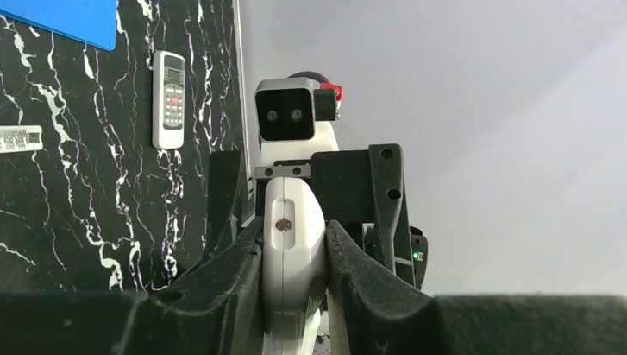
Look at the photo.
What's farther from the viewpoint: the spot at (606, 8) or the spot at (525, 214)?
The spot at (525, 214).
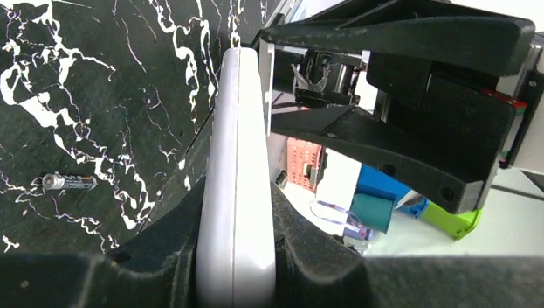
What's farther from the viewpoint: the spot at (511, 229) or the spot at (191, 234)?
The spot at (511, 229).
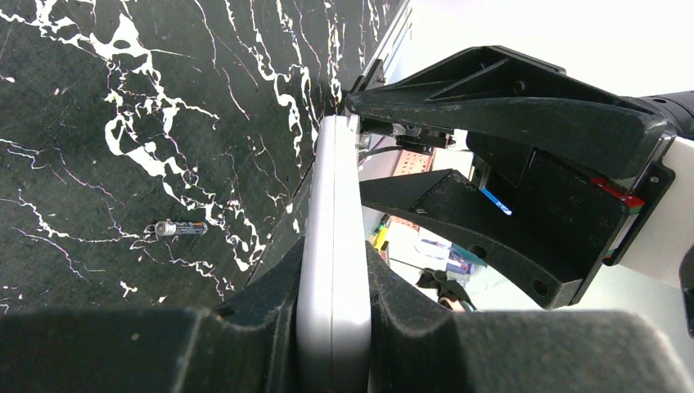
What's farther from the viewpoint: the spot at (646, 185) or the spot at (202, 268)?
The spot at (202, 268).
